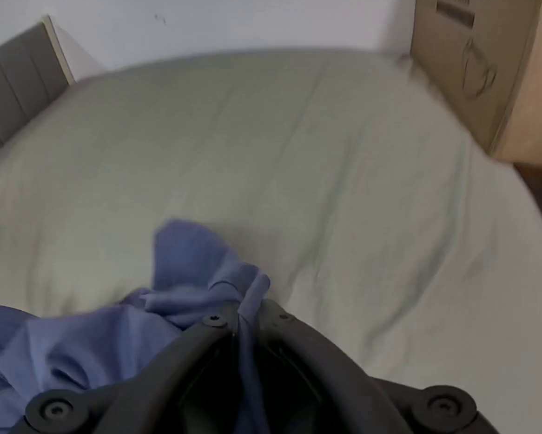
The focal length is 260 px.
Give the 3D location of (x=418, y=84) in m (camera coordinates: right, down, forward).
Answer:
(0.396, -0.334, 0.569)

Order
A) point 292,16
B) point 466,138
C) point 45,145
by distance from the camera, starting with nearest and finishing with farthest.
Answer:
point 466,138 → point 45,145 → point 292,16

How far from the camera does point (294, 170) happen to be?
38.7 cm

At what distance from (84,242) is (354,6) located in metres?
0.979

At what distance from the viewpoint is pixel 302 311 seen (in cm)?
26.1

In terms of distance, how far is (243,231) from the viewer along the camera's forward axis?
0.326 meters

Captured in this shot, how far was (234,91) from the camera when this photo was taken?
0.578 metres

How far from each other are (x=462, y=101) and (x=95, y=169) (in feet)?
2.621

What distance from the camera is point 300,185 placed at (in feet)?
1.209

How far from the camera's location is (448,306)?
0.244 metres

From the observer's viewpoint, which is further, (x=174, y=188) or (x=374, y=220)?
(x=174, y=188)

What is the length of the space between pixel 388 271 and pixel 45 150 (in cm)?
80.4

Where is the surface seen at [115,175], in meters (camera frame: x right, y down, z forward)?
(-0.278, -0.070, 0.416)

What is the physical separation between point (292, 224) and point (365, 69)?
569 millimetres

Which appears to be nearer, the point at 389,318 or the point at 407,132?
the point at 389,318

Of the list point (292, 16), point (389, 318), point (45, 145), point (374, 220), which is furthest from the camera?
point (292, 16)

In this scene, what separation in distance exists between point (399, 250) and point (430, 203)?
0.097m

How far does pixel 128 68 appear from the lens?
2.903ft

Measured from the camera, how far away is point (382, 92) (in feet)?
1.761

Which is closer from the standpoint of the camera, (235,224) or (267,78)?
(235,224)

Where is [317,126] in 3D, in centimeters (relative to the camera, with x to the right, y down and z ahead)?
(8.6, -16.3, 45.7)

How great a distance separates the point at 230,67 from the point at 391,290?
2.397 ft

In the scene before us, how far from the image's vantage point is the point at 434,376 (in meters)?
0.203
